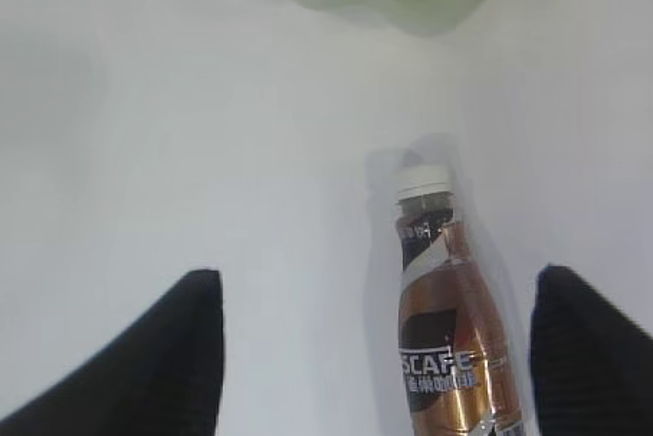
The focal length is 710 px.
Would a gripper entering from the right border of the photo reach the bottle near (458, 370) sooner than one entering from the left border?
Yes
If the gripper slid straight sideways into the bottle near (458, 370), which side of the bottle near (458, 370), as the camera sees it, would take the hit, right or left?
Left
